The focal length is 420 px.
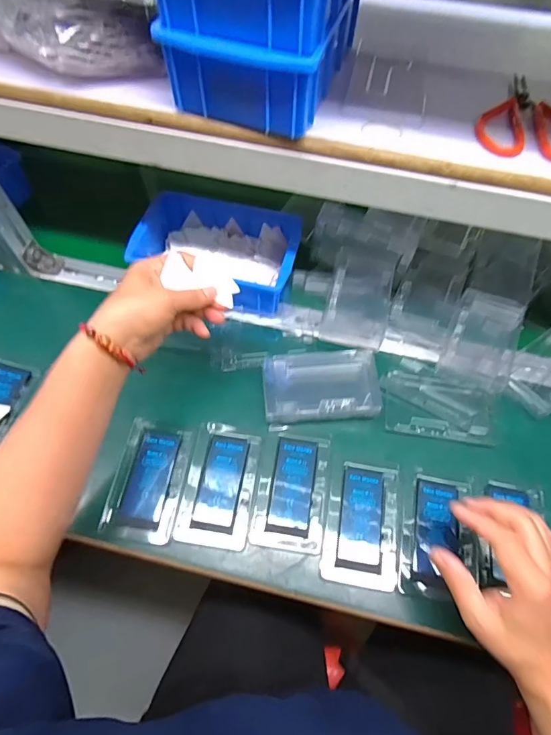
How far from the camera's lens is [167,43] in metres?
0.338

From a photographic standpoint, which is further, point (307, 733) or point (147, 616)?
point (147, 616)

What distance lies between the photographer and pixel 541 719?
12.11 inches

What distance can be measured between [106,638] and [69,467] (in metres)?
1.044

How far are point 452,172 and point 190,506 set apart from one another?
0.401m

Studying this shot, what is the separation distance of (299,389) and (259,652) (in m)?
0.334

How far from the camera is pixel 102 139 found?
42.5cm

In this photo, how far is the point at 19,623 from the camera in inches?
9.97

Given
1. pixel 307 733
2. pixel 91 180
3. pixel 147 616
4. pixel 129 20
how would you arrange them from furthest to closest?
pixel 147 616
pixel 91 180
pixel 129 20
pixel 307 733

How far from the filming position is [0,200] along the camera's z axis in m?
0.516

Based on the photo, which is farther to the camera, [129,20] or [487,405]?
[487,405]

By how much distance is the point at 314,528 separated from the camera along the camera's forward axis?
42.5cm

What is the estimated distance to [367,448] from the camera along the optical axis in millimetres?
466

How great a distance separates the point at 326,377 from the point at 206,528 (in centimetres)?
21.2

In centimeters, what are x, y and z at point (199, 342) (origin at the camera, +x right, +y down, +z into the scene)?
(-9.8, -3.1, 54.8)

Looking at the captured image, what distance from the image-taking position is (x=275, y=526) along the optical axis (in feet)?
1.393

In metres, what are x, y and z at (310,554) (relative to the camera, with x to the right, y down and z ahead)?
(0.035, 0.187, 0.414)

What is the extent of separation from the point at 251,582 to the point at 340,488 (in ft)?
0.425

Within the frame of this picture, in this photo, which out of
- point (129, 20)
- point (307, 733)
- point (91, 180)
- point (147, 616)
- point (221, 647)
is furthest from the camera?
point (147, 616)

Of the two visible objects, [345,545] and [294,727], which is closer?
[294,727]

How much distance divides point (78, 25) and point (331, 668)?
30.79 inches

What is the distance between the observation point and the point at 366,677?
0.503 m

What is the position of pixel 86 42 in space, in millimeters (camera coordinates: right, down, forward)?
(-160, -275, 370)
